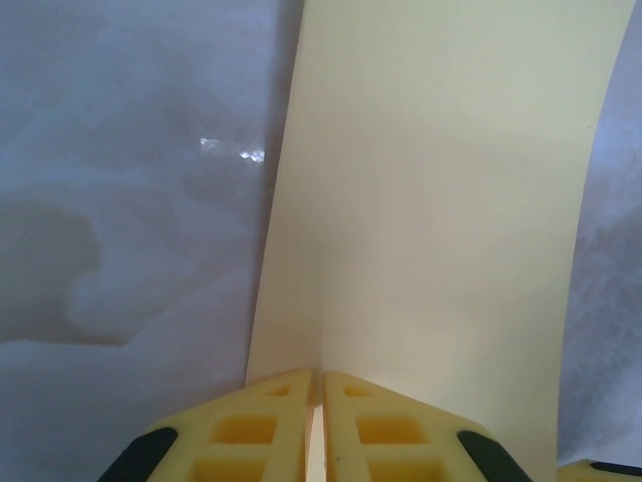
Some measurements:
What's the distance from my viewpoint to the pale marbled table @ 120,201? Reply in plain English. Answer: The pale marbled table @ 120,201 is at a depth of 6.4 cm.
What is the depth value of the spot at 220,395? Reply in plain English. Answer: The depth of the spot at 220,395 is 8.3 cm.
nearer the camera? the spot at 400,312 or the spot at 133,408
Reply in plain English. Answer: For the spot at 400,312 versus the spot at 133,408, closer to the camera is the spot at 133,408.
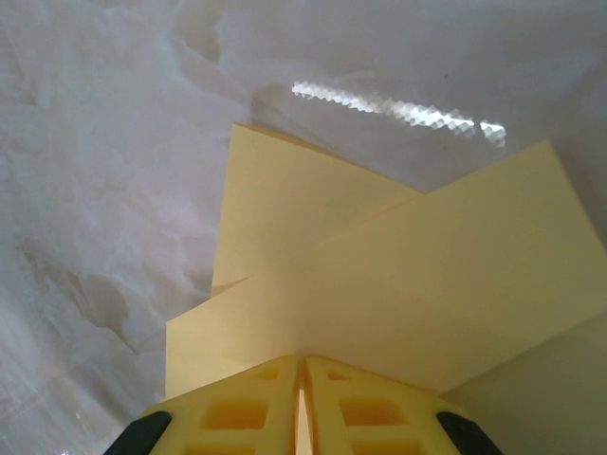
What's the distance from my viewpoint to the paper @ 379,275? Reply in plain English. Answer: The paper @ 379,275 is at a depth of 7.3 cm.
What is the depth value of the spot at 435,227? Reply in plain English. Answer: The depth of the spot at 435,227 is 6.5 cm.
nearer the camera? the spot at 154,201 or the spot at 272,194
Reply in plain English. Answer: For the spot at 154,201 versus the spot at 272,194, closer to the camera is the spot at 272,194.
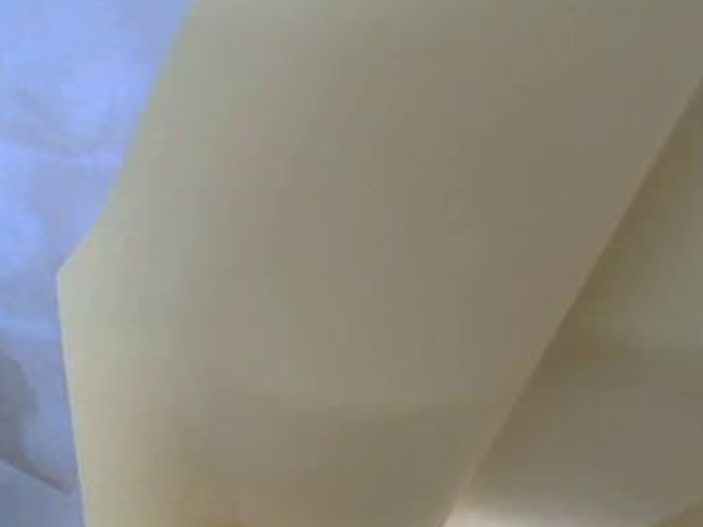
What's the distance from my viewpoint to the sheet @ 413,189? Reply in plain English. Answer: The sheet @ 413,189 is at a depth of 8.2 cm.
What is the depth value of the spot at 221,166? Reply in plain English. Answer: The depth of the spot at 221,166 is 9.4 cm.
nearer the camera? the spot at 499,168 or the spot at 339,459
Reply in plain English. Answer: For the spot at 499,168 versus the spot at 339,459, closer to the camera is the spot at 499,168.
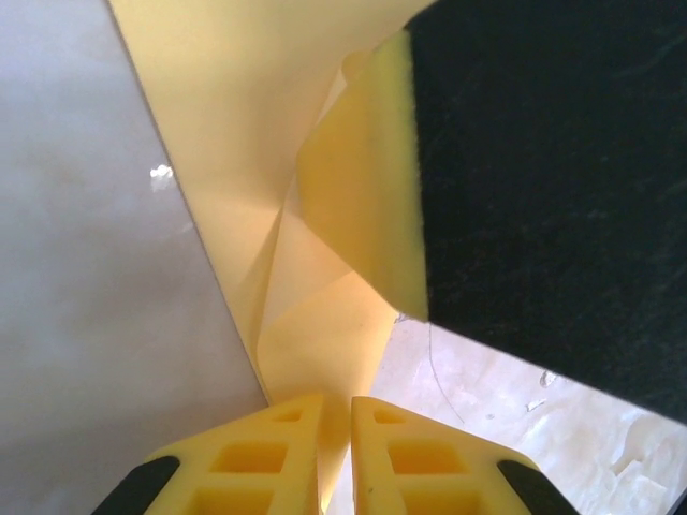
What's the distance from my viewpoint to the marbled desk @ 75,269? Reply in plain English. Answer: The marbled desk @ 75,269 is at a depth of 6.9 cm.
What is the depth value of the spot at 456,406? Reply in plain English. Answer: The depth of the spot at 456,406 is 12.6 cm.
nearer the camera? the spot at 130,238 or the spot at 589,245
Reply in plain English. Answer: For the spot at 130,238 versus the spot at 589,245, closer to the camera is the spot at 589,245.
